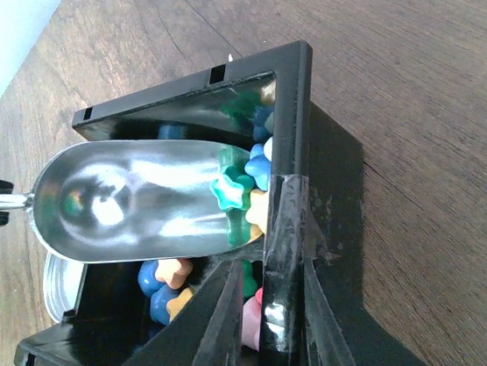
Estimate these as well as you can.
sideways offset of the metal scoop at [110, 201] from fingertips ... 77 millimeters to the left
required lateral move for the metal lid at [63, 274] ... left
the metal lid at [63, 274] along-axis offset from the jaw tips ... 144 millimeters
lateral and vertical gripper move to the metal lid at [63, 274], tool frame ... 175 millimeters to the left; 142 millimeters down
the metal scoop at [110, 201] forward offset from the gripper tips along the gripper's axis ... 67 millimeters
